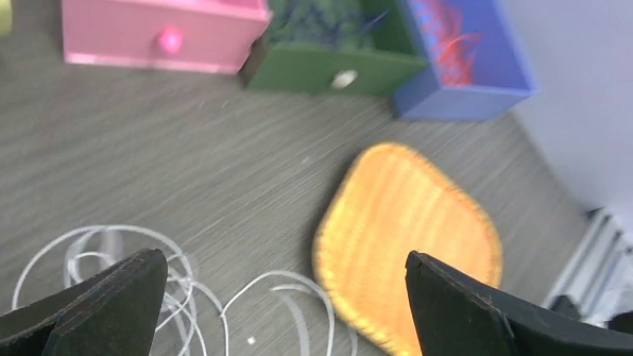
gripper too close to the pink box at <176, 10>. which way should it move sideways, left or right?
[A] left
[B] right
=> [B]
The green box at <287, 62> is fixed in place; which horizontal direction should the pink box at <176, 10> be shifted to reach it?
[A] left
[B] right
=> [B]
